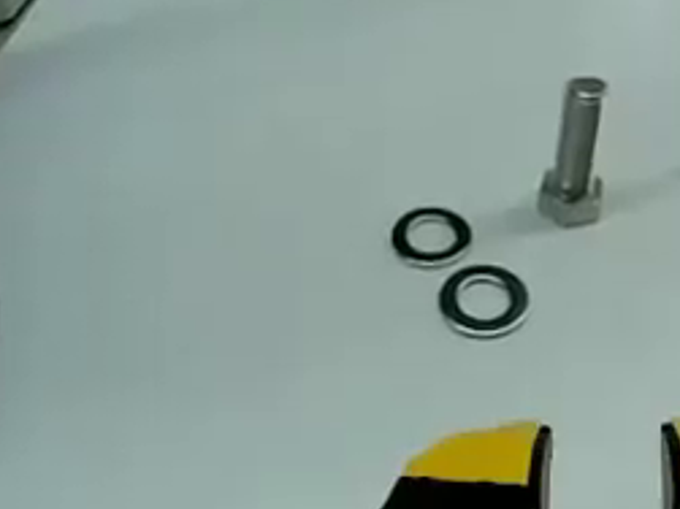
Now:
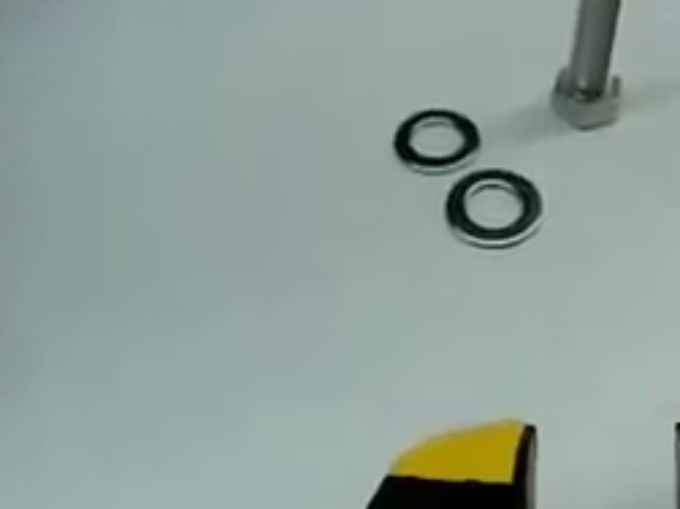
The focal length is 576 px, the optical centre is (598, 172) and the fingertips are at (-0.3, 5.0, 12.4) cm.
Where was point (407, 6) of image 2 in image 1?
[402, 105]
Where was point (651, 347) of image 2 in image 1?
[634, 424]
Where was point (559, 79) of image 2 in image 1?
[545, 180]
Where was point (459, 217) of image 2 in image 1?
[451, 309]
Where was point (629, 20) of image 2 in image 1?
[609, 127]
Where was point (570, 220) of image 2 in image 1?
[555, 312]
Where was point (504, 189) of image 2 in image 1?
[493, 283]
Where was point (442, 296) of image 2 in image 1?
[432, 381]
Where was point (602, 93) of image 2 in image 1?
[585, 193]
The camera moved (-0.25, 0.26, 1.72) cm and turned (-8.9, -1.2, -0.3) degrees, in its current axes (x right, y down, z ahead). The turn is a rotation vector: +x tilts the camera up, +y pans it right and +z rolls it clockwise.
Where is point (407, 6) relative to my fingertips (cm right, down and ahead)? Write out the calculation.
In image 1: (402, 105)
Lens distortion: too large to triangulate
Depth ≈ 30.0 cm
Right of the camera ≈ -10.7 cm
Down from the camera ≈ -9.3 cm
From the fingertips = (right, down, depth) - fingertips = (-10.7, -9.3, 30.0) - (-0.3, 5.0, 12.4) = (-10.4, -14.3, 17.6) cm
Between the fingers? no
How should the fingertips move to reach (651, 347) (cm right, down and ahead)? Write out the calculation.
In image 1: (634, 424)
Lens distortion: too large to triangulate
Depth ≈ 18.7 cm
Right of the camera ≈ 1.8 cm
Down from the camera ≈ 5.9 cm
From the fingertips = (right, down, depth) - fingertips = (1.8, 5.9, 18.7) - (-0.3, 5.0, 12.4) = (2.1, 0.9, 6.3) cm
Between the fingers? no
